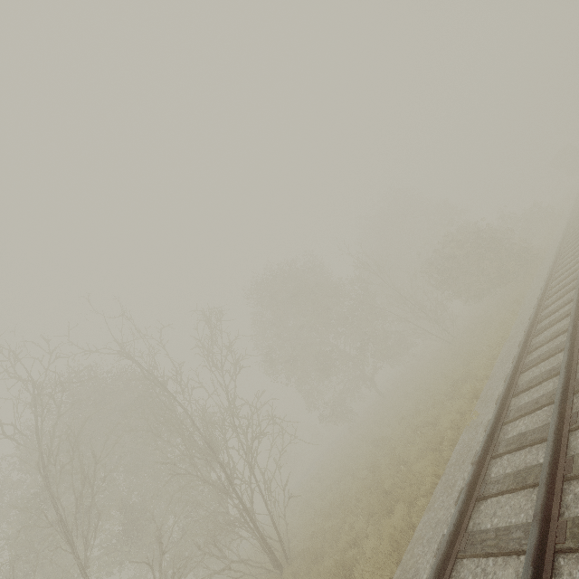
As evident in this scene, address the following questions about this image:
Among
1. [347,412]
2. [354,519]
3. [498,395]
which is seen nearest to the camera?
[498,395]

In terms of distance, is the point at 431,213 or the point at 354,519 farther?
the point at 431,213

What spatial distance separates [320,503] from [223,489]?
5908mm

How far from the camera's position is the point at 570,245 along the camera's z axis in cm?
1411

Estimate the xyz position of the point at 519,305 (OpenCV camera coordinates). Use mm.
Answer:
(11892, 818, 14953)

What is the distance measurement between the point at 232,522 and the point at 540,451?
39.9 ft

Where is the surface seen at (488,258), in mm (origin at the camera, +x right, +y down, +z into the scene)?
(13437, -2102, 19500)

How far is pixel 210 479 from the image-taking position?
1236 centimetres

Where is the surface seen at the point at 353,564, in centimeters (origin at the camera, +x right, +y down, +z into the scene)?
(160, 691, 728)

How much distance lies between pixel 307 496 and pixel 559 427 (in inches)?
735

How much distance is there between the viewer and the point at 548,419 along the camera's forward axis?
508 cm

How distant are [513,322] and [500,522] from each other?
10682 mm

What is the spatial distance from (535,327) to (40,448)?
56.2 feet

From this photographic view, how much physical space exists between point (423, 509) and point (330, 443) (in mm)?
30294

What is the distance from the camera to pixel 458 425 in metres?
9.28

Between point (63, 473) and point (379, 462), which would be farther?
point (63, 473)

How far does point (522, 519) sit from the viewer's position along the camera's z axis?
386 cm

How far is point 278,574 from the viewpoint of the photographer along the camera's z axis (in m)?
10.6

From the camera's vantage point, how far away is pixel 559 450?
13.6ft

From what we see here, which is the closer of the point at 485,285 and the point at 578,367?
the point at 578,367

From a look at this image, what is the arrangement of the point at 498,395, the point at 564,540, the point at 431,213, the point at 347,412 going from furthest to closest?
the point at 431,213 → the point at 347,412 → the point at 498,395 → the point at 564,540

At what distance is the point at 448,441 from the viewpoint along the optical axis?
28.0 feet

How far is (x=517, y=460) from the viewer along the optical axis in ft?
16.0
